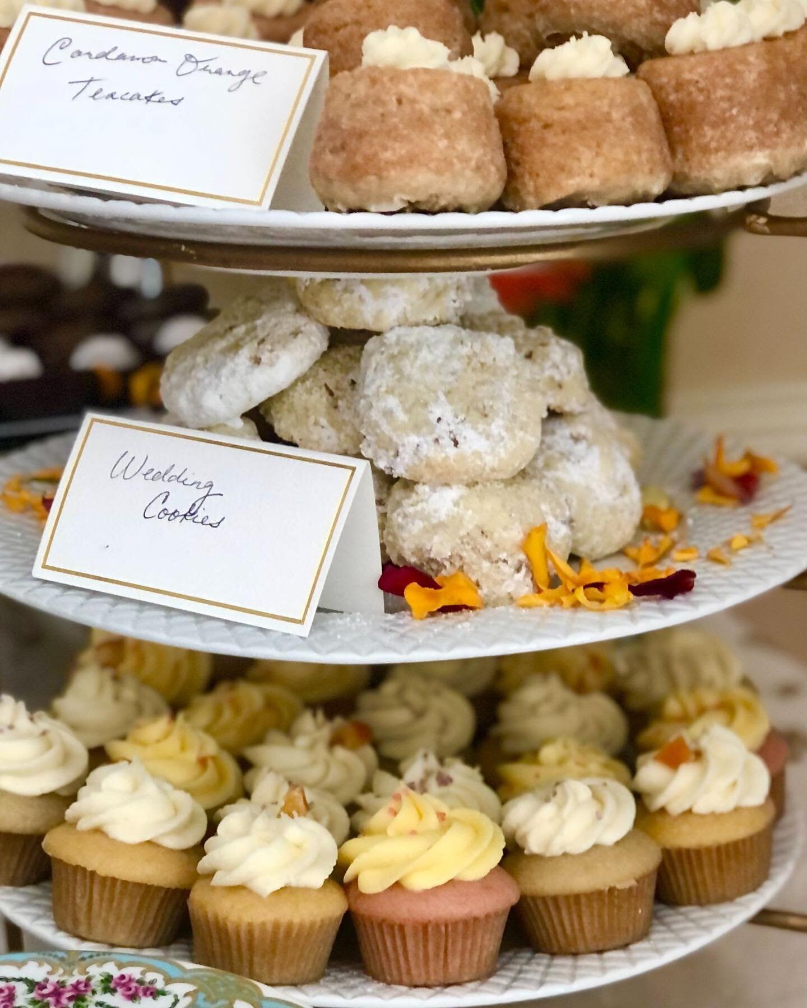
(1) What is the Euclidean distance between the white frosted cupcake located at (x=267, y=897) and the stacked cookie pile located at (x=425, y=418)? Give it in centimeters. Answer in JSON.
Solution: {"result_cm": 14.2}
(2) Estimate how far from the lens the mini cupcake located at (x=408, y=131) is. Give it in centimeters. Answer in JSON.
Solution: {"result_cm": 53.4}
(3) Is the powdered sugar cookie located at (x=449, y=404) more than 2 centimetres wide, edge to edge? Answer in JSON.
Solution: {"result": true}
